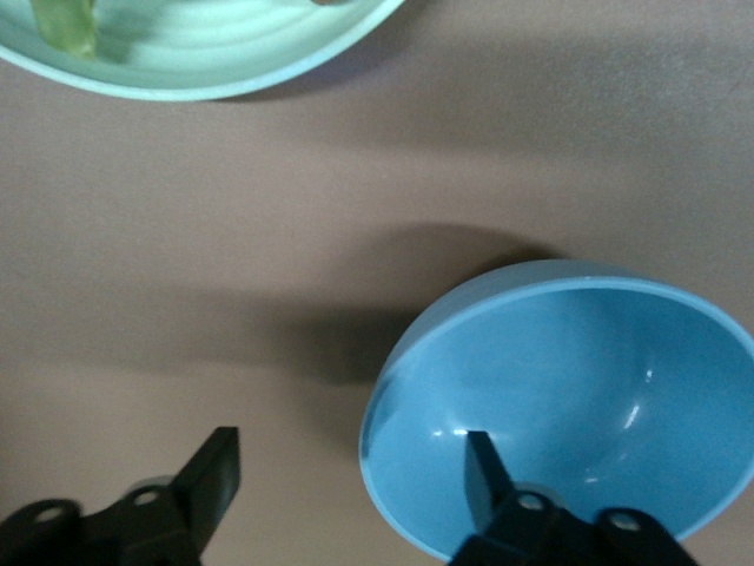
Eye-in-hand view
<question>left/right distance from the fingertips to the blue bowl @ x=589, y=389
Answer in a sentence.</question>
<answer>For the fingers to line up with the blue bowl @ x=589, y=389, the hand should shift 10.1 cm to the right.</answer>
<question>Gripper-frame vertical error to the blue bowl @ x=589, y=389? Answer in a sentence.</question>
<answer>In the eye-in-hand camera, the up/down gap between the gripper's aim and the blue bowl @ x=589, y=389 is 1.5 cm up.</answer>
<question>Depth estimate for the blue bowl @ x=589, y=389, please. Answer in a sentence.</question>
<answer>From the viewpoint of this photo, the blue bowl @ x=589, y=389 is 19.8 cm away.</answer>
